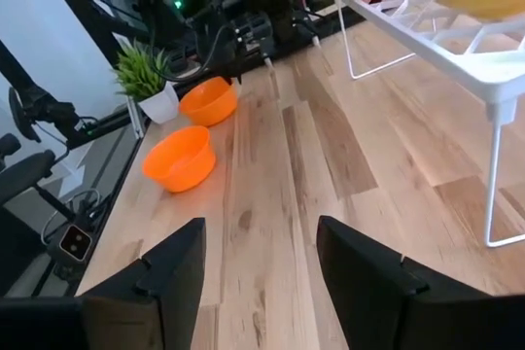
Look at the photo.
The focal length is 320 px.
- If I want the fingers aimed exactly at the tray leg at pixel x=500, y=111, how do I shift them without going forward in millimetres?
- right: 127 millimeters, up: 30 millimeters
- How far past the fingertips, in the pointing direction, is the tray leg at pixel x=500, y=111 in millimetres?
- 69 millimeters
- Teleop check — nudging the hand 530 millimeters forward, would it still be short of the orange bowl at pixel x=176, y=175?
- no
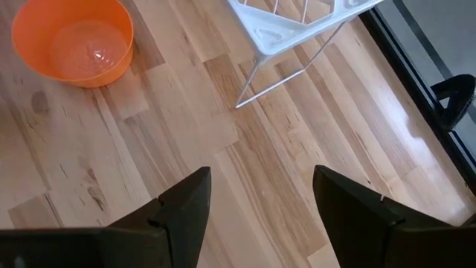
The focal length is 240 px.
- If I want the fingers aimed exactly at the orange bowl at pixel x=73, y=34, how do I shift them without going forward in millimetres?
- left: 226 millimeters, up: 68 millimeters
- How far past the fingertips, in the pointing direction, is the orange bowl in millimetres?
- 231 millimeters
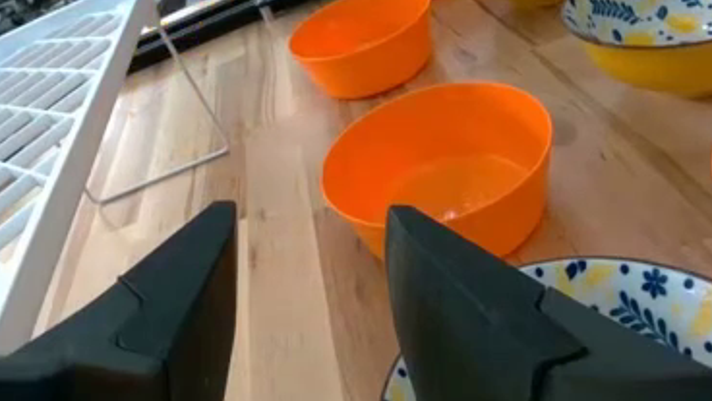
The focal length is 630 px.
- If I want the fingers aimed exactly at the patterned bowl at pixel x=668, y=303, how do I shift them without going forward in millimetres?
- right: 123 millimeters, down: 69 millimeters
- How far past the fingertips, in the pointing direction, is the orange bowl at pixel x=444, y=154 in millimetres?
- 259 millimeters
